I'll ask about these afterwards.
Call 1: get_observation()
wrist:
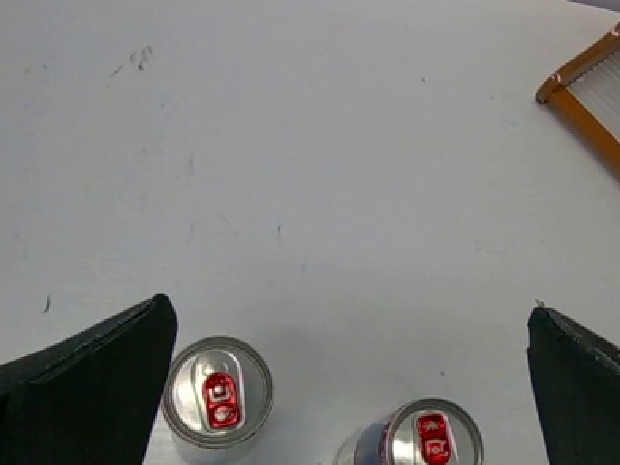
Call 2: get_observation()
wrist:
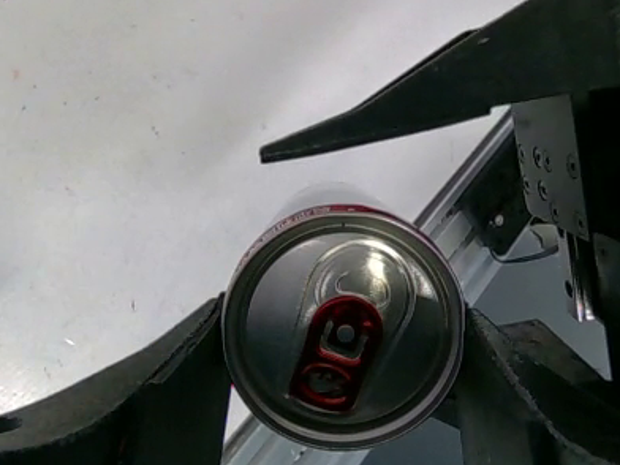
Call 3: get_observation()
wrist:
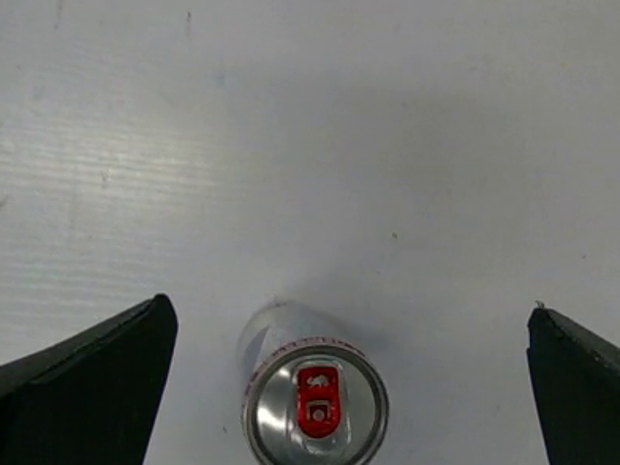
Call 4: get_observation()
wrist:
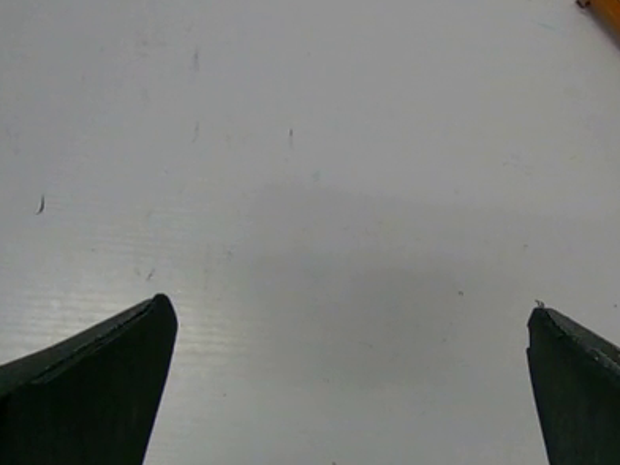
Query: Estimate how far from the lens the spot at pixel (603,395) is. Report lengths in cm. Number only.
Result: 9.6
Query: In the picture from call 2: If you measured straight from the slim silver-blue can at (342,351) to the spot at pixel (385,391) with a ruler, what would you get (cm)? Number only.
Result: 1.3
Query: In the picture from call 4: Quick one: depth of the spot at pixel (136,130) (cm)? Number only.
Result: 42.6
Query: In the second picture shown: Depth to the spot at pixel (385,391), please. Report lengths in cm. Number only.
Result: 13.0
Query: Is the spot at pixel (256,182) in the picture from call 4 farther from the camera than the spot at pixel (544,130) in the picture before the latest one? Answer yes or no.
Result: yes
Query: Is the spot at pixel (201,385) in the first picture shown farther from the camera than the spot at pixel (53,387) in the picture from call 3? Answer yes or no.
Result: yes
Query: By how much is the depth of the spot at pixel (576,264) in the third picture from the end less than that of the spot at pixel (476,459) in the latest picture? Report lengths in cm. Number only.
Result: 21.2
